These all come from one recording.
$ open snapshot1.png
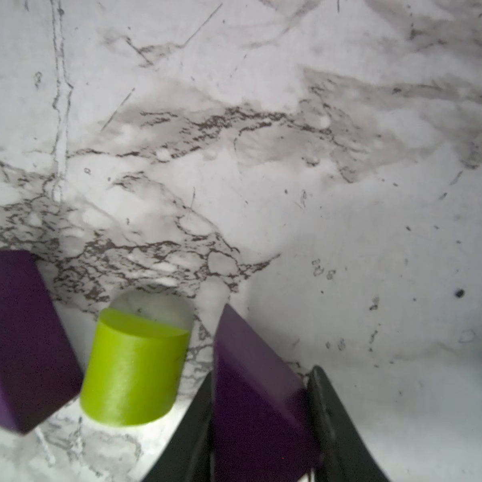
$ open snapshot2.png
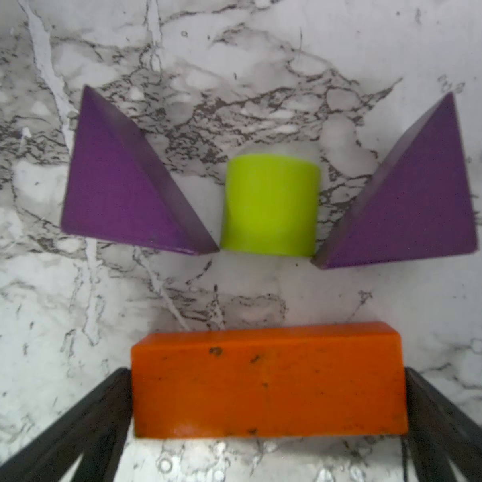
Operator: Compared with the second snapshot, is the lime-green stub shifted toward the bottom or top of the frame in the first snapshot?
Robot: Bottom.
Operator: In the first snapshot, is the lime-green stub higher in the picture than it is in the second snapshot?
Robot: No.
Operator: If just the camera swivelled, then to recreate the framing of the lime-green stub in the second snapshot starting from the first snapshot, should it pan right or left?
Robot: Left.
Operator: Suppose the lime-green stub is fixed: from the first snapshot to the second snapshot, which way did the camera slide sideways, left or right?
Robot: Left.
